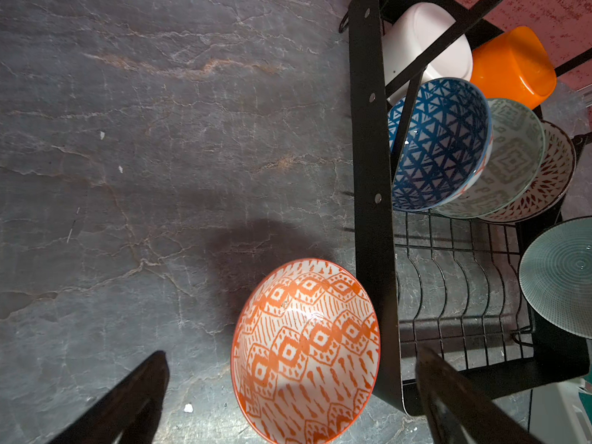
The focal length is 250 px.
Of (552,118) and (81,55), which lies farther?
(552,118)

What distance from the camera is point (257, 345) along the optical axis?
204 millimetres

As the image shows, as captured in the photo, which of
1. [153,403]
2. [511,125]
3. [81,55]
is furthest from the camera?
[511,125]

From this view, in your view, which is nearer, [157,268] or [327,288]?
[157,268]

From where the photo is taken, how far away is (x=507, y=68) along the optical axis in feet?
0.909

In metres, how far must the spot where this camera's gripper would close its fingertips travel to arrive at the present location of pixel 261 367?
0.123

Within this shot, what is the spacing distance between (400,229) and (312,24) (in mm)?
253

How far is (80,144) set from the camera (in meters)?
0.190

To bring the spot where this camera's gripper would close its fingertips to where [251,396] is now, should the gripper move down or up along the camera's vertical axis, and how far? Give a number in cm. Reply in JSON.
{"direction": "down", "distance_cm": 6.0}

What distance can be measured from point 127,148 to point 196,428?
213mm

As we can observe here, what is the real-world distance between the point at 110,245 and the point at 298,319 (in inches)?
6.34

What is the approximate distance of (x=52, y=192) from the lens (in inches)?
7.04

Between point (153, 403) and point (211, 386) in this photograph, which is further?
point (211, 386)

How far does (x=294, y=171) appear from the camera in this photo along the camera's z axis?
26.0 cm

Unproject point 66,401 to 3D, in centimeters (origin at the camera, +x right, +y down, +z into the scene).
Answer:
(-15.2, 11.1, 16.3)

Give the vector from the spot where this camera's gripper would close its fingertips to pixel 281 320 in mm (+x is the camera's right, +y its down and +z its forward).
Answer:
(-11, 30, 125)

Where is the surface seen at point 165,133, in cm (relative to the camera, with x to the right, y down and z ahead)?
(-11.4, -7.3, 21.7)

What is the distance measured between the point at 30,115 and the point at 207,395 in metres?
0.238

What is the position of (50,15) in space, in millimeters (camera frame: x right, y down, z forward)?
(-198, -156, 197)

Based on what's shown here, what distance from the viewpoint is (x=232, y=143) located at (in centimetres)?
23.9

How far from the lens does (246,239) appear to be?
229 mm

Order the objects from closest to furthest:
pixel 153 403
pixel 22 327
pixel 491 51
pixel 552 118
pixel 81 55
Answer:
pixel 153 403 < pixel 22 327 < pixel 81 55 < pixel 491 51 < pixel 552 118

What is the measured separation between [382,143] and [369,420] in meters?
0.246

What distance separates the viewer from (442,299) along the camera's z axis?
29.3cm

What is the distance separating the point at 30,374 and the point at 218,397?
0.405ft

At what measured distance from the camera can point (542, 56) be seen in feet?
0.978

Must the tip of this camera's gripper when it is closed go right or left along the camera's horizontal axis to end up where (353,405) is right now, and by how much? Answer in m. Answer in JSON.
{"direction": "right", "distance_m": 0.044}
